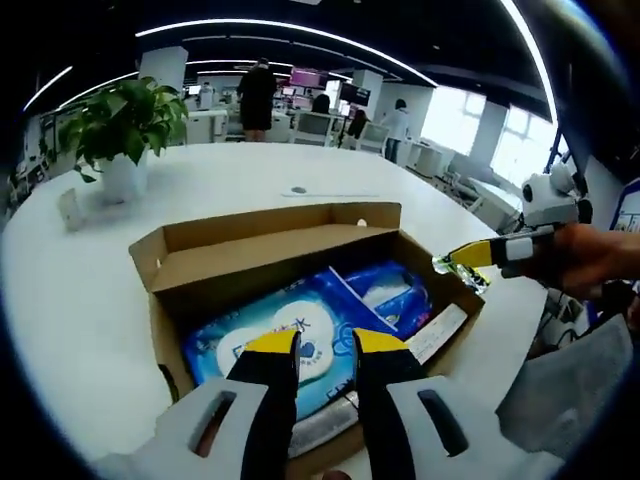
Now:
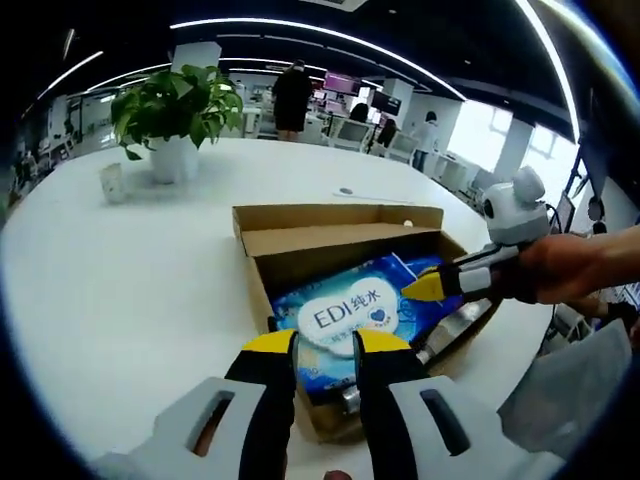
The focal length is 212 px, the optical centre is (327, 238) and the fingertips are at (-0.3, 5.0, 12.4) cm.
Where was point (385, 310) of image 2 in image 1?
[315, 343]
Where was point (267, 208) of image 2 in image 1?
[199, 223]
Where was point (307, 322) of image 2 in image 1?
[225, 359]
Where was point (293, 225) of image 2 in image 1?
[229, 238]
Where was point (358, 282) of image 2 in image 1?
[285, 307]
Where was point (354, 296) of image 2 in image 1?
[278, 326]
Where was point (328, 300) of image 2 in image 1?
[249, 331]
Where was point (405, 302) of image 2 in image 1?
[347, 329]
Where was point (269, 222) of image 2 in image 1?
[201, 238]
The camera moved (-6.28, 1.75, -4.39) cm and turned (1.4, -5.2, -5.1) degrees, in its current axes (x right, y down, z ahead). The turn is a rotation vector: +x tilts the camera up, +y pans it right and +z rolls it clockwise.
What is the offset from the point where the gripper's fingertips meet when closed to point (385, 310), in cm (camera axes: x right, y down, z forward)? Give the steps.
In image 1: (315, 343)
Lens distortion: too large to triangulate
Depth by eye ≈ 20.6 cm
Right of the camera ≈ 6.0 cm
Down from the camera ≈ 7.6 cm
From the fingertips = (right, down, depth) − fingertips = (6.0, 7.6, 20.6) − (-0.3, 5.0, 12.4) = (6.3, 2.6, 8.2) cm
Between the fingers? no
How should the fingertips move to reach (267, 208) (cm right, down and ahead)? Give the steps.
In image 1: (199, 223)
Lens distortion: too large to triangulate
Depth by eye ≈ 32.1 cm
Right of the camera ≈ -9.4 cm
Down from the camera ≈ -4.6 cm
From the fingertips = (right, down, depth) − fingertips = (-9.4, -4.6, 32.1) − (-0.3, 5.0, 12.4) = (-9.1, -9.6, 19.7) cm
Between the fingers? no
